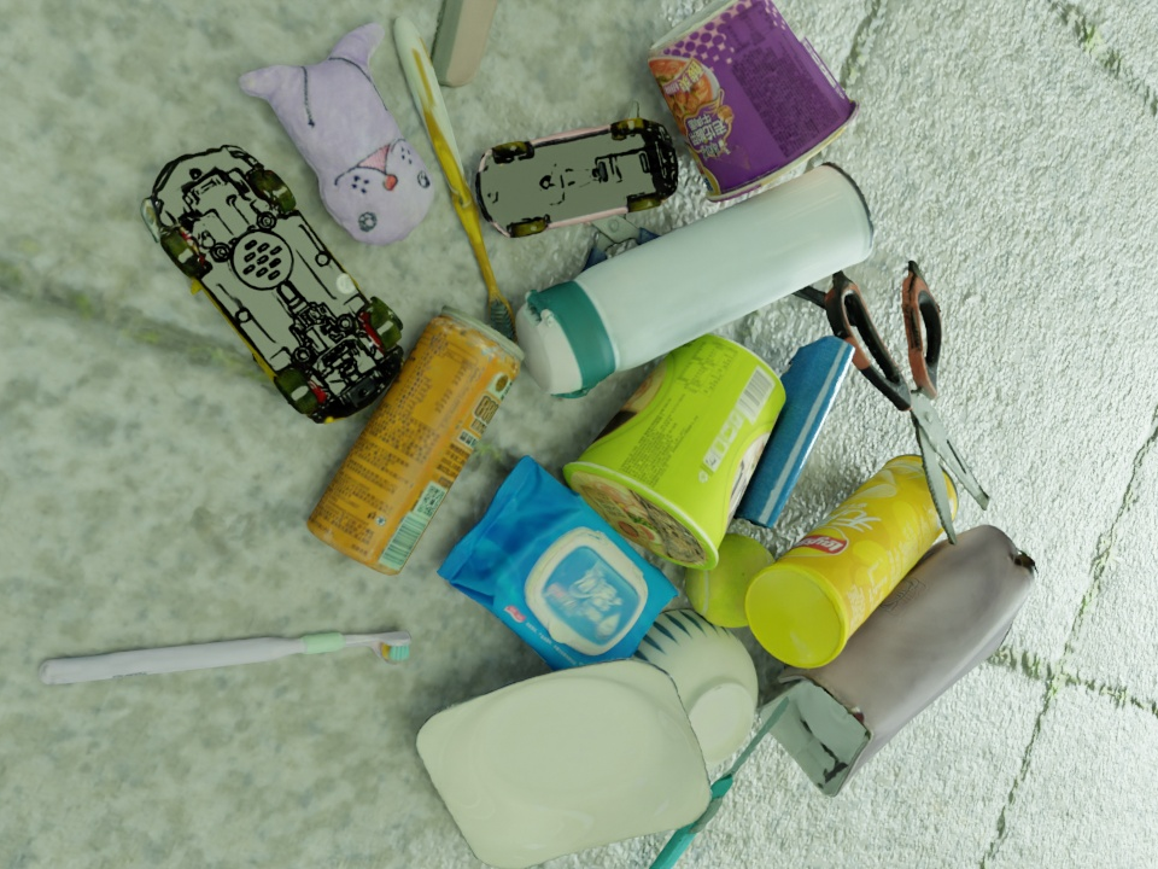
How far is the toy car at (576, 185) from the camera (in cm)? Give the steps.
Edges: (476, 197), (677, 158)
Actual span parallel to the image plane ≈ 12.0 cm
Span in pixels = sqrt((677 - 476)^2 + (197 - 158)^2) = 205 px
Focal length ≈ 1110 px
Depth = focal length * actual span / span in pixels = 1110 * 12.0 / 205 = 65.0 cm
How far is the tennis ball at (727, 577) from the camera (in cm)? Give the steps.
Edges: (745, 535), (709, 622)
Actual span parallel to the image plane ≈ 6.5 cm
Span in pixels = sqrt((745 - 709)^2 + (622 - 535)^2) = 94 px
Depth = focal length * actual span / span in pixels = 1110 * 6.5 / 94 = 76.8 cm
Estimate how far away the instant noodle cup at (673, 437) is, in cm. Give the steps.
Edges: (771, 368), (621, 535)
Actual span parallel to the image plane ≈ 14.2 cm
Span in pixels = sqrt((771 - 621)^2 + (535 - 368)^2) = 224 px
Depth = focal length * actual span / span in pixels = 1110 * 14.2 / 224 = 70.4 cm
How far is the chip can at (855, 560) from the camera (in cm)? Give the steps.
Edges: (760, 645), (931, 497)
Actual span parallel to the image plane ≈ 15.8 cm
Span in pixels = sqrt((931 - 760)^2 + (645 - 497)^2) = 226 px
Depth = focal length * actual span / span in pixels = 1110 * 15.8 / 226 = 77.6 cm
